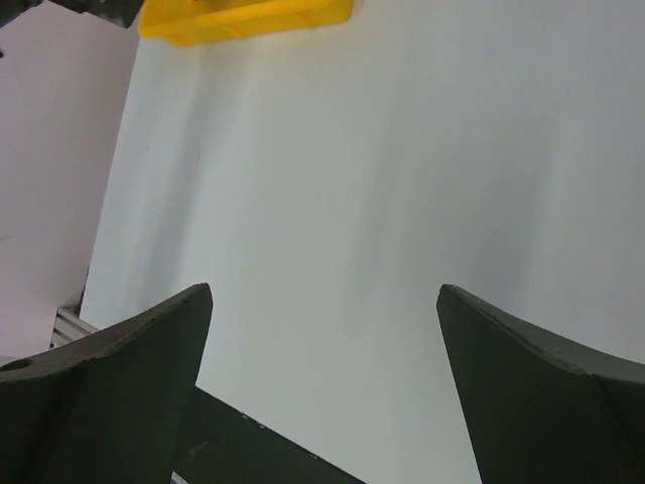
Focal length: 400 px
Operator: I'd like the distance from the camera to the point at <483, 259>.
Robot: 0.354 meters
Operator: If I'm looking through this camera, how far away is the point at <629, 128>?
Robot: 0.307 meters
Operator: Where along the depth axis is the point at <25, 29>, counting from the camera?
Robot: 0.645 meters
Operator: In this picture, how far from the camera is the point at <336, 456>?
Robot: 0.409 meters
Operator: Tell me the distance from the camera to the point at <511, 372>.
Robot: 0.090 meters
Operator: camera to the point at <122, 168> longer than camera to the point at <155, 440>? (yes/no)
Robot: yes
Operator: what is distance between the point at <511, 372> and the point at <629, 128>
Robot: 0.317 meters
